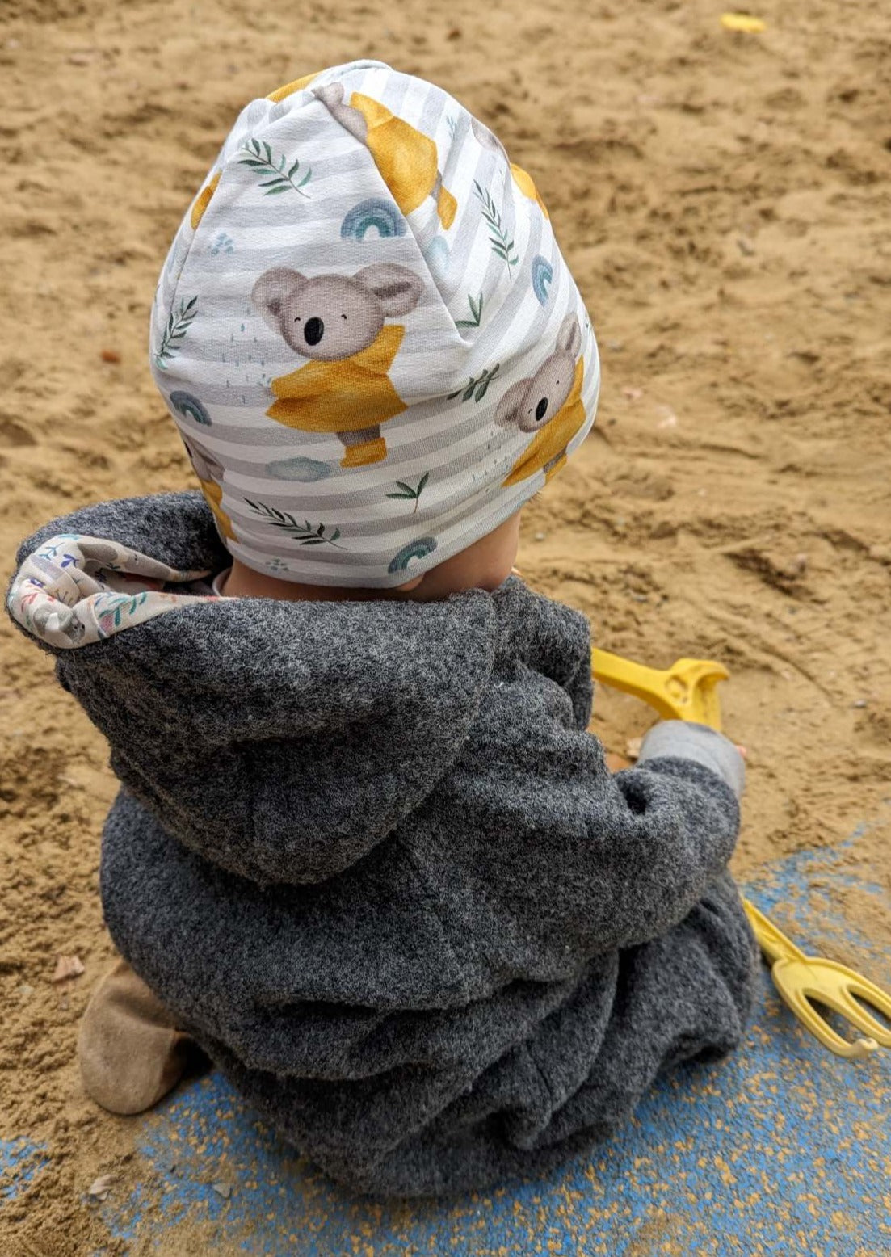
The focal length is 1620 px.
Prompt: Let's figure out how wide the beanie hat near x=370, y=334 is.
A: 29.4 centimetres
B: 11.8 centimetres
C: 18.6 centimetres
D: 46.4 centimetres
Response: C

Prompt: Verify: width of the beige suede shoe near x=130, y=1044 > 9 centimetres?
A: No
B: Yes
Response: A

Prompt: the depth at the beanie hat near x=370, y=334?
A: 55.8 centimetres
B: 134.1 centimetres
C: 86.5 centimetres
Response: A

